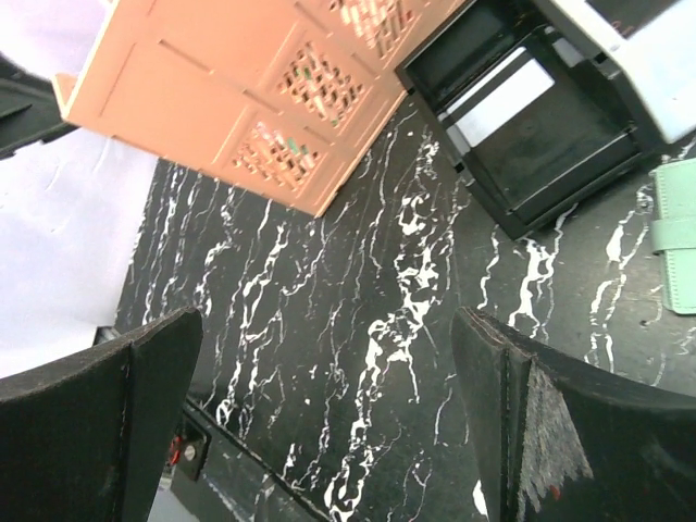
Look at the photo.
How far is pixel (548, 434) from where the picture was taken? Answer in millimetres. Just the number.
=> 81
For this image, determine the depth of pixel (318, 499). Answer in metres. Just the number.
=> 0.455
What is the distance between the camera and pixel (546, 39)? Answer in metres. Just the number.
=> 0.371
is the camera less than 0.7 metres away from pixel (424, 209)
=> Yep
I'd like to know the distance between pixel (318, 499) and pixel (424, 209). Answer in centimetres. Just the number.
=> 32.7
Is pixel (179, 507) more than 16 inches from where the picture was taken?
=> Yep
